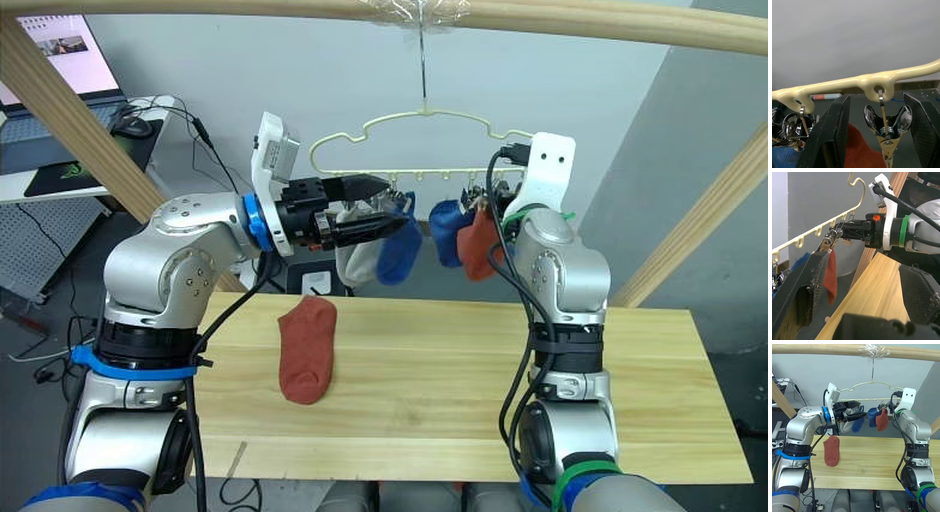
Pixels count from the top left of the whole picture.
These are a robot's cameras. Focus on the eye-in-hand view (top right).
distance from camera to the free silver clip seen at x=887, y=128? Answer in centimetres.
approximately 8.6 centimetres
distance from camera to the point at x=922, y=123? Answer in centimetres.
approximately 7.3 centimetres
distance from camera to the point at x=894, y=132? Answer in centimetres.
approximately 8.5 centimetres
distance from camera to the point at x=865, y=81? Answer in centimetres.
approximately 8.7 centimetres
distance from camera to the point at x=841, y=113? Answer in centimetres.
approximately 7.6 centimetres
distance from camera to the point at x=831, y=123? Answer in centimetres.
approximately 6.9 centimetres
